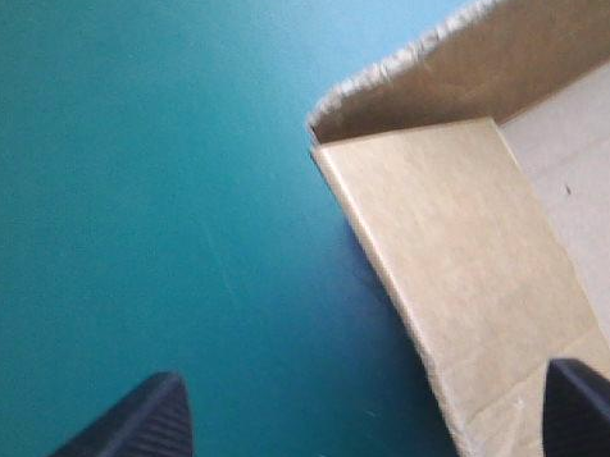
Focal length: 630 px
The lateral correction needed for the box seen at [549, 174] is to the right.
In the gripper's forward direction, the gap from the tips to the box measures 17.9 centimetres.
